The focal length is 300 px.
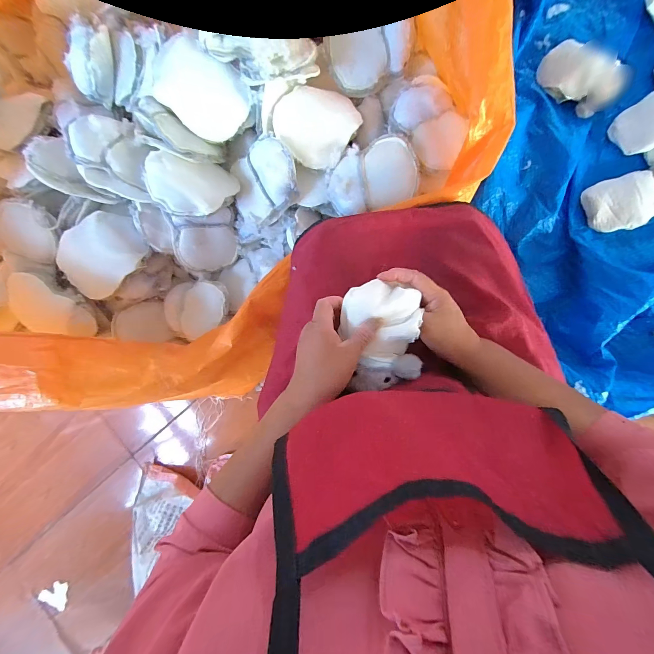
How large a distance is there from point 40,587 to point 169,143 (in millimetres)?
1364

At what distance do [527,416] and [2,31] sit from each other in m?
1.321

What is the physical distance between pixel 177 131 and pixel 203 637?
697 millimetres

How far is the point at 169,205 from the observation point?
550mm

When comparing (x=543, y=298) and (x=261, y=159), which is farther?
(x=543, y=298)

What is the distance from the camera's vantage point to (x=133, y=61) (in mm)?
623

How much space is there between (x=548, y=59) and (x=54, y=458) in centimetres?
172.4

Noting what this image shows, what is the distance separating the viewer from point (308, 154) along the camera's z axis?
23.32 inches

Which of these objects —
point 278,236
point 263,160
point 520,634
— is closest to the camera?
point 520,634

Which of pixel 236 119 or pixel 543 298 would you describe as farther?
pixel 543 298

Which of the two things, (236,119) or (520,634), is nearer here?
(520,634)

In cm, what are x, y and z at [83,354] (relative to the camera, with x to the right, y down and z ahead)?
(-41.9, 4.7, 51.9)

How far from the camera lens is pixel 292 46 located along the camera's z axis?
502 millimetres

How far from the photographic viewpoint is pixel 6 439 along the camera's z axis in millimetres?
1045

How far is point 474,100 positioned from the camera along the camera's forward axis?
0.474 m

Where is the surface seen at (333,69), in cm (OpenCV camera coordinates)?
(1.2, -50.7, 59.5)

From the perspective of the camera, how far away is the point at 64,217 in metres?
0.604

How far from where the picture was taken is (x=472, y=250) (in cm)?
44.5

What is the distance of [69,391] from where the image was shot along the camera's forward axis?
501 mm

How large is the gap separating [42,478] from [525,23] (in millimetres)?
1790

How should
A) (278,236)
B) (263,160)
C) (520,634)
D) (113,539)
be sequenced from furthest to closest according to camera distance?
(113,539)
(278,236)
(263,160)
(520,634)

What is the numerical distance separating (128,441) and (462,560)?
1060 millimetres

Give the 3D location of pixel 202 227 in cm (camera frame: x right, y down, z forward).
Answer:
(-26.2, -21.1, 63.7)
